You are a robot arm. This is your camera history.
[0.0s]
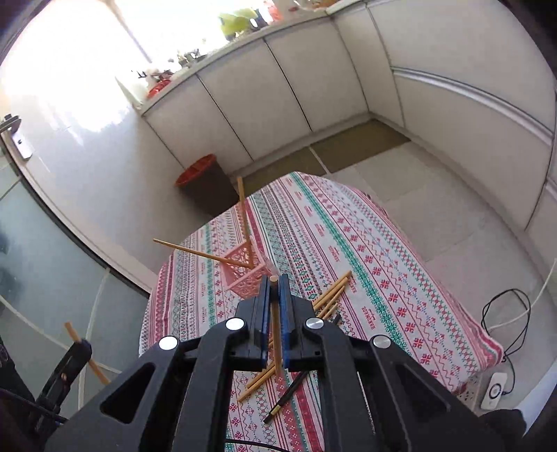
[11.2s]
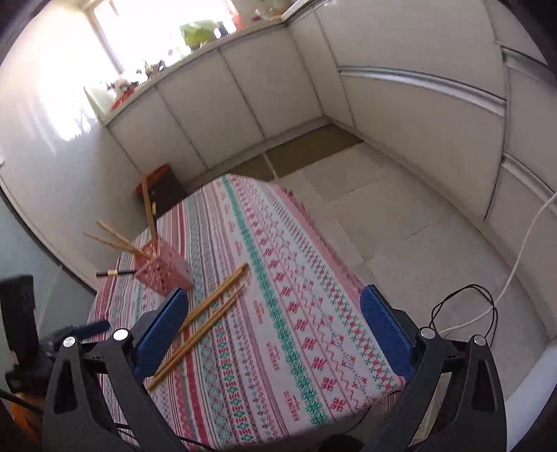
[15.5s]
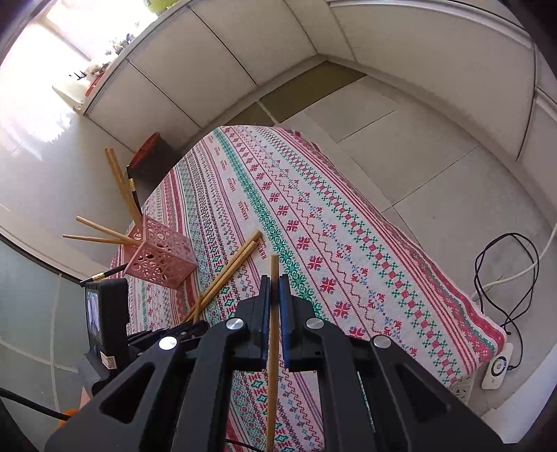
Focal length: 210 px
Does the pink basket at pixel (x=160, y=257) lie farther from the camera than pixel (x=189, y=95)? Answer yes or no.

No.

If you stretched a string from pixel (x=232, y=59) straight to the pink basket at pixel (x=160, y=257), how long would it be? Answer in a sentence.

That's roughly 105.7 cm.

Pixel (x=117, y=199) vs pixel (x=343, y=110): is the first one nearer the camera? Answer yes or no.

No.

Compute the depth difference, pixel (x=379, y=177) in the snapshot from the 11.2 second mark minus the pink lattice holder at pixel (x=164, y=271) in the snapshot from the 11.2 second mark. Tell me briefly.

Close to 41.9 cm.

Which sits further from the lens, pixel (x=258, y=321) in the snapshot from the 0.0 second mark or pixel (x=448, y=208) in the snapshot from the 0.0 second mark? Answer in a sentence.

I think pixel (x=448, y=208) in the snapshot from the 0.0 second mark.

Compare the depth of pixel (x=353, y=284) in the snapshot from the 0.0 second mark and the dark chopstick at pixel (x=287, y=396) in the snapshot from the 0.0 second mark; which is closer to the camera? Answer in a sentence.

The dark chopstick at pixel (x=287, y=396) in the snapshot from the 0.0 second mark is closest.

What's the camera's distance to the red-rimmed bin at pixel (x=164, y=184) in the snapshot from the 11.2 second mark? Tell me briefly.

Maybe 99.1 cm.

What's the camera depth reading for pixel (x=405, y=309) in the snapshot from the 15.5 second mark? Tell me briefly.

Around 15.0 cm.

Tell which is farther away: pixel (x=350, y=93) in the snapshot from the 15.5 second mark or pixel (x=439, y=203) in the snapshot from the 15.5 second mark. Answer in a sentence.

The farther one is pixel (x=350, y=93) in the snapshot from the 15.5 second mark.

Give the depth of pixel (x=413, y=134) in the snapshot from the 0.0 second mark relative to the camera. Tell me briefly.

Roughly 81.1 cm from the viewpoint.

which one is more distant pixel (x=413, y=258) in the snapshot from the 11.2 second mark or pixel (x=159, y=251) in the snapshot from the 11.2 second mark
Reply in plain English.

Pixel (x=413, y=258) in the snapshot from the 11.2 second mark, by depth.

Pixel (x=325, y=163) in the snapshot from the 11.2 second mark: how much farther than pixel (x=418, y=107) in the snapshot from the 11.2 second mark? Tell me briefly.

About 52.9 cm.

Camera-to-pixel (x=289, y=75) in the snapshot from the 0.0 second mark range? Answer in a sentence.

That's 92.6 cm.

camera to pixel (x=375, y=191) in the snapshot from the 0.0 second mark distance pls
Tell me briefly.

Approximately 78.5 cm.

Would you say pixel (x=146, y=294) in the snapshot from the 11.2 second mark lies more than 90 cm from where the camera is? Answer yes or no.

No.

